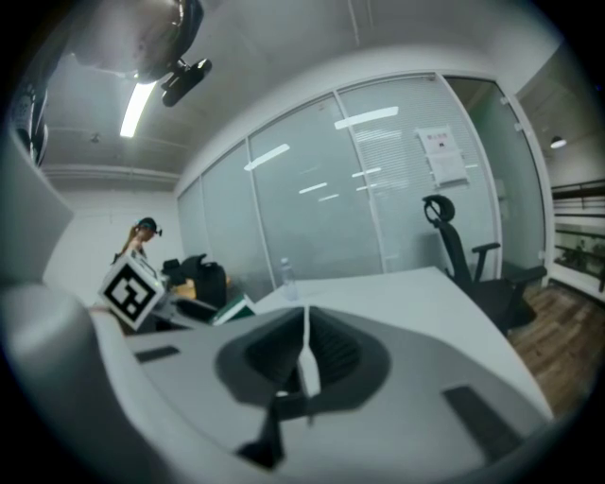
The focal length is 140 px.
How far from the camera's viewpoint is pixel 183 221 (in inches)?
87.69

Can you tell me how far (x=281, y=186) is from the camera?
1312 millimetres

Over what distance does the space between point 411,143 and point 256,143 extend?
1.526m

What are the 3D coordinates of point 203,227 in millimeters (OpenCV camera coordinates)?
(-1594, -207, 1921)

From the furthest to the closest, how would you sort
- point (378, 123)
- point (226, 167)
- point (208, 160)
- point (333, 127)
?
point (208, 160), point (226, 167), point (333, 127), point (378, 123)

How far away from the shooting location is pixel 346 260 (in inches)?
45.37

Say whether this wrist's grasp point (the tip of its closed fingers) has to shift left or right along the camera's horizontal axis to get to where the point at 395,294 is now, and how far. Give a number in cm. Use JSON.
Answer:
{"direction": "right", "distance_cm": 39.5}

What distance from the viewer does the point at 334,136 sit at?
1.055 metres

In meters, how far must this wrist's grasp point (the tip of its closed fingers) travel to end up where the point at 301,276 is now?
1.270

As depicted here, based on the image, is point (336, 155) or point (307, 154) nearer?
point (336, 155)

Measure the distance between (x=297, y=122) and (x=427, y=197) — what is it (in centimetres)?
131.3

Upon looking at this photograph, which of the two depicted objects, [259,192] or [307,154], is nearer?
[307,154]

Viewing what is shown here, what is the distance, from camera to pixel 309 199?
121.7 centimetres

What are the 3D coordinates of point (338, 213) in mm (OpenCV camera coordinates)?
(268, -225, 1132)

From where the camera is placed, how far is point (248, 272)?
1624 mm

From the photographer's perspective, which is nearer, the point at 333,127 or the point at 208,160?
the point at 333,127

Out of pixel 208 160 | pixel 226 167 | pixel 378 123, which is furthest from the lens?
pixel 208 160

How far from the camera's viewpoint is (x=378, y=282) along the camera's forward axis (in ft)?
2.304

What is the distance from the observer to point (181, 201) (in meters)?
2.233

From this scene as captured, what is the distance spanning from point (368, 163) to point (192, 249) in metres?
2.918

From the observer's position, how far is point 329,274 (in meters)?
1.226

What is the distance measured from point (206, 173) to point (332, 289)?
235.1 centimetres

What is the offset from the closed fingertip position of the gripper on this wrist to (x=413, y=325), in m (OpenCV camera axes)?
(0.330, 0.203, 0.222)

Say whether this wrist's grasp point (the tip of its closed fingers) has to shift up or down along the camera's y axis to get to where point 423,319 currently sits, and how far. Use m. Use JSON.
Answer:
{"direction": "down", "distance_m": 0.194}

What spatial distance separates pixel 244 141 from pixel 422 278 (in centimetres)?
211.0

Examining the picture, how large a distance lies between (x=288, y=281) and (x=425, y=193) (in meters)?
1.144

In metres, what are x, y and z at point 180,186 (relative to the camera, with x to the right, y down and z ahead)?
(-2.561, -1.096, 2.216)
